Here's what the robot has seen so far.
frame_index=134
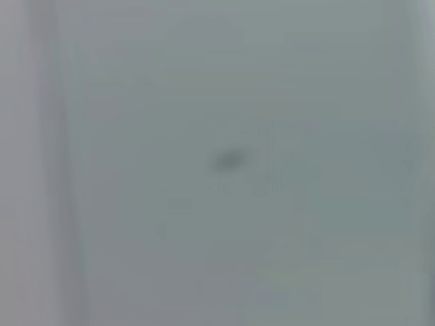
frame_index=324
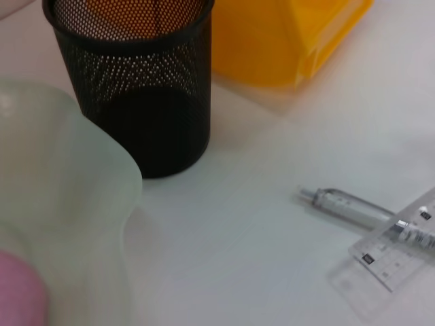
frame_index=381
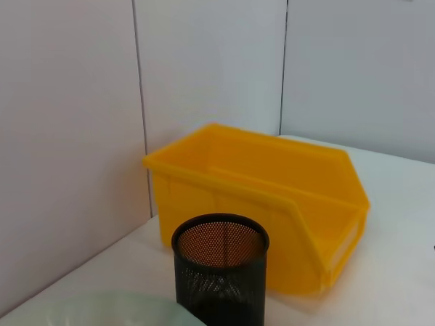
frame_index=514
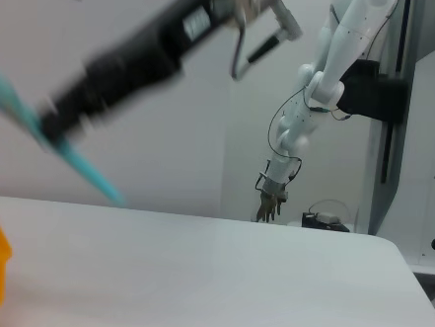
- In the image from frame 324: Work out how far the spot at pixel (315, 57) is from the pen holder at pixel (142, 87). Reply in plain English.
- About 115mm apart.
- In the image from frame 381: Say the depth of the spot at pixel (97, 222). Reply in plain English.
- Around 511mm.
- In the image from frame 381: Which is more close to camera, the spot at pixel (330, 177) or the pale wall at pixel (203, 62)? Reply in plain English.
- The spot at pixel (330, 177) is the nearer one.
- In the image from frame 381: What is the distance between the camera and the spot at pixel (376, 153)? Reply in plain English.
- Depth: 790mm.
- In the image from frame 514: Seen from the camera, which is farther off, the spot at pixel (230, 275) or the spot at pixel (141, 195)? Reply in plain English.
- It's the spot at pixel (141, 195).
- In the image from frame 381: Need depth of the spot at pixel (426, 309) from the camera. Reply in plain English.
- 442mm or so.
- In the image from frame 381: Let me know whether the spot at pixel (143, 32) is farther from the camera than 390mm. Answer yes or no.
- yes
